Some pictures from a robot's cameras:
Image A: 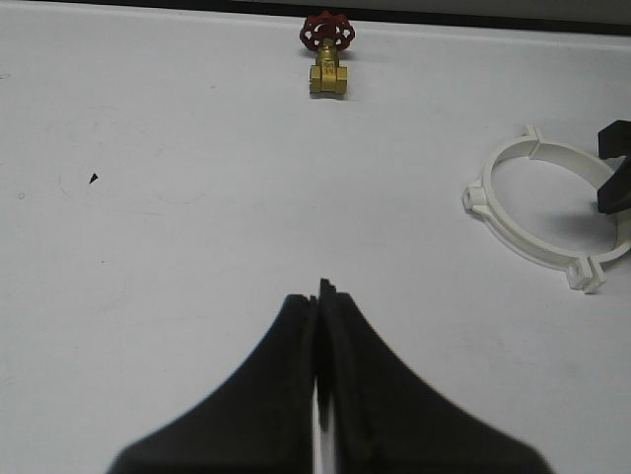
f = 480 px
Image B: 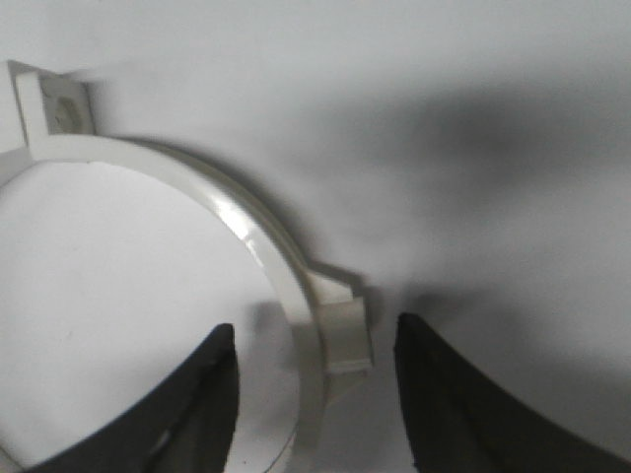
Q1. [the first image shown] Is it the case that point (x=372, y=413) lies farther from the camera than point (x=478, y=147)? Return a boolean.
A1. False

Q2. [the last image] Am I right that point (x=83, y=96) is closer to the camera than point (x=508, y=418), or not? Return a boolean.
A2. False

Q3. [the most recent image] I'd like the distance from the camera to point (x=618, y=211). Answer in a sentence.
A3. Point (x=618, y=211) is at a depth of 12.4 cm.

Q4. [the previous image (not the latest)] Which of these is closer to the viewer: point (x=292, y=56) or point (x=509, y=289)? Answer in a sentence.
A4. From the camera's viewpoint, the closer of point (x=292, y=56) and point (x=509, y=289) is point (x=509, y=289).

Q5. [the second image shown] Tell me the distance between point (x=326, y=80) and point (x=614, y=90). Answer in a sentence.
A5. The distance of point (x=326, y=80) from point (x=614, y=90) is about 7.2 cm.

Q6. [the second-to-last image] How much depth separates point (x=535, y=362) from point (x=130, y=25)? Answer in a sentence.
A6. Depth-wise, point (x=130, y=25) exceeds point (x=535, y=362) by 16.8 cm.

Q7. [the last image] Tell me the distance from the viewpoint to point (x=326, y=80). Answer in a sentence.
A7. From the lens, point (x=326, y=80) is about 13.0 cm away.

